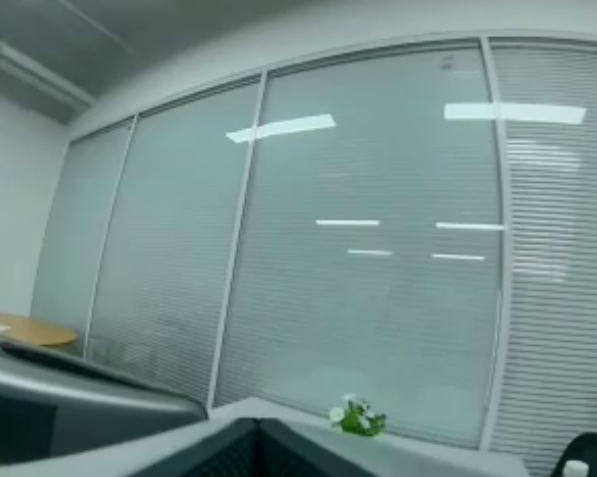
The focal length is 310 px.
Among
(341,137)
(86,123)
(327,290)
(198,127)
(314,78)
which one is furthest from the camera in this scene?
(86,123)

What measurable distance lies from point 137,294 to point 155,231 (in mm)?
402

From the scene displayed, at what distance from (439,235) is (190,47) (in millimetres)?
2225

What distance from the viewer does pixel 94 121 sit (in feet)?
8.115

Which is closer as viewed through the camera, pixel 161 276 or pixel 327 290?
pixel 327 290

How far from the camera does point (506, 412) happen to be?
863mm

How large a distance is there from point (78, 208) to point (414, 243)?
8.328 ft

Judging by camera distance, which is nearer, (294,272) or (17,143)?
(294,272)

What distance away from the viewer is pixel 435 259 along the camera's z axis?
111.3 centimetres

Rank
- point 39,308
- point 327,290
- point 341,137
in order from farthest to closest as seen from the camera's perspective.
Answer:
point 39,308
point 341,137
point 327,290

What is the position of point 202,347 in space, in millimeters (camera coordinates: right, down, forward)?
(-464, 535, 1398)

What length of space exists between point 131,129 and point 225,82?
914mm

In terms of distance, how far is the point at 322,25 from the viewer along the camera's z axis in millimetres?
1646

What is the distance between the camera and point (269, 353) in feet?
4.139

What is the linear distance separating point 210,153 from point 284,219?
66.9 centimetres

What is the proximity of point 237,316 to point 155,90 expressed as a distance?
1904 millimetres

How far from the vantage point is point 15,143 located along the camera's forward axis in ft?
7.198

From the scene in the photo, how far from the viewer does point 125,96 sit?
2.338 metres

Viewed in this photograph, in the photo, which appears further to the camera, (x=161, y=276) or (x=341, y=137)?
(x=161, y=276)

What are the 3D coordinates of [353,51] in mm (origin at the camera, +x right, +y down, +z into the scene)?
(299, -965, 1486)

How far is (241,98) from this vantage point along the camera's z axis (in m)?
1.747

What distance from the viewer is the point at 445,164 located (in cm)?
119.2

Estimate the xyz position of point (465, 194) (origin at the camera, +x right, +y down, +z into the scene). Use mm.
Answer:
(642, -173, 1130)
